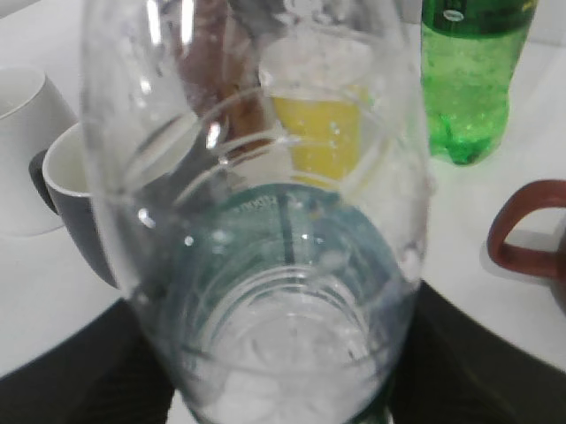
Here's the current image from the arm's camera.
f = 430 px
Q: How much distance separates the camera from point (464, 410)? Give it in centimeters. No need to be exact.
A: Maybe 6 cm.
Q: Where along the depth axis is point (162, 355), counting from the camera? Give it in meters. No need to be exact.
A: Point (162, 355) sits about 0.09 m away.
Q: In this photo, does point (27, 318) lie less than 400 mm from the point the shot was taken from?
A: yes
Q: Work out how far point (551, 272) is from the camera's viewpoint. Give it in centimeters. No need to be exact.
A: Its depth is about 17 cm.
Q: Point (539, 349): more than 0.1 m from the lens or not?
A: yes
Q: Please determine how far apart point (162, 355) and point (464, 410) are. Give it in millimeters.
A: Just about 56 mm.
